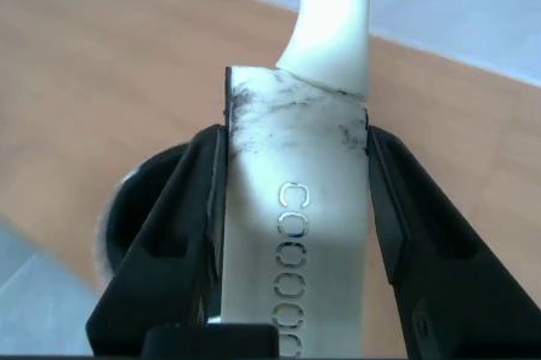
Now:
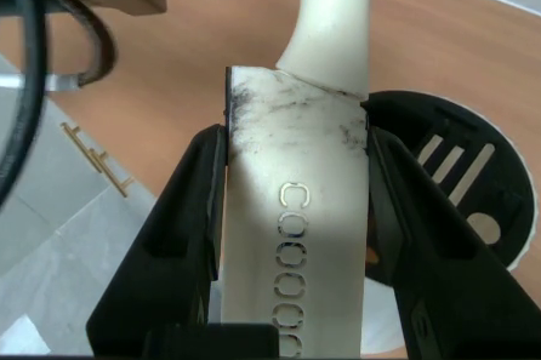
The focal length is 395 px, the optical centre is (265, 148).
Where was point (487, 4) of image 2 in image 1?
hidden
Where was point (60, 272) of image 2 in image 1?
[2, 332]
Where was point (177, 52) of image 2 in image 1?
[75, 106]
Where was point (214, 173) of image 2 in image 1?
on the gripper
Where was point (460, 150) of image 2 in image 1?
hidden
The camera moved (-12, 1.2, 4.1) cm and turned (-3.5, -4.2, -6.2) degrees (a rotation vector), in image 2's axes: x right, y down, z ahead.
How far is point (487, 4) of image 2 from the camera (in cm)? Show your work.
Match in image 1: hidden, so can't triangulate
Depth: about 65.0 cm
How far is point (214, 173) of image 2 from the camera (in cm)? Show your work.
Match in image 1: it moves with the camera, so can't triangulate
Depth: about 11.3 cm
